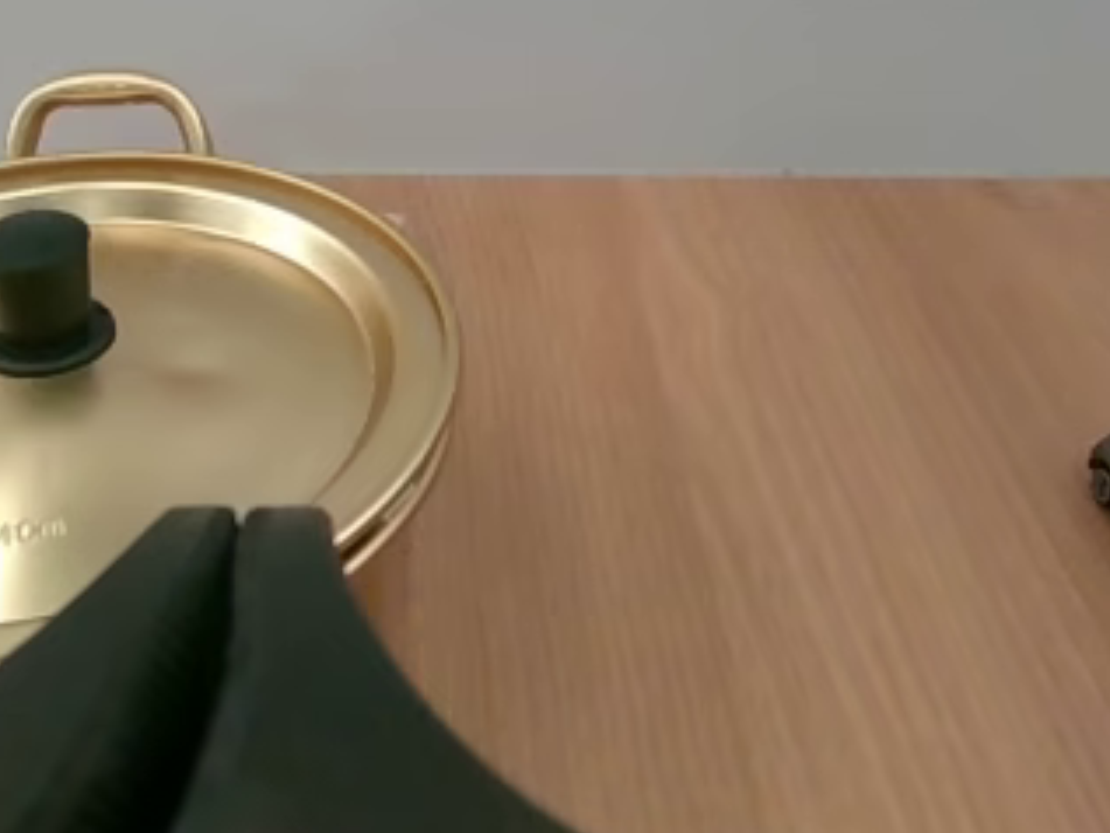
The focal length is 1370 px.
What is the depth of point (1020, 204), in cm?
47.9
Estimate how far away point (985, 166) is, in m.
0.498
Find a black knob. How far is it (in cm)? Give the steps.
Pixel: (43, 288)
Edges: (36, 210), (48, 374)
Apparent size = sqrt((48 - 36)**2 + (374 - 210)**2) = 164 px
Actual size ~ 3.2 cm
Depth = focal length * actual size / apparent size = 1370 * 3.2 / 164 = 26.7 cm
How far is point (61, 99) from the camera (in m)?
0.351
